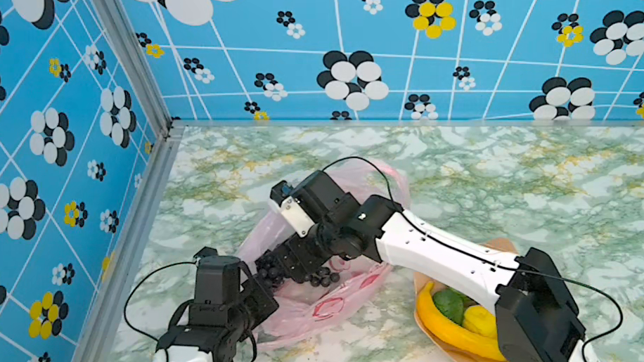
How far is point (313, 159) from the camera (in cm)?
115.9
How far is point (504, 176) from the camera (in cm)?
113.4
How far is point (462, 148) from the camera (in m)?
1.178
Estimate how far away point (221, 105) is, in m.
1.239
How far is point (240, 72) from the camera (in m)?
1.162
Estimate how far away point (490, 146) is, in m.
1.185
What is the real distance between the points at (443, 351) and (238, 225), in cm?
48.7
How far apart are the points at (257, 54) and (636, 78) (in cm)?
85.1
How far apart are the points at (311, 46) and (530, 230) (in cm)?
59.9
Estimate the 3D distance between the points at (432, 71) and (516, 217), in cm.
37.2
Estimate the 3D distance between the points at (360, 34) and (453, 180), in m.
0.371
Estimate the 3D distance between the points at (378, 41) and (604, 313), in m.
0.692
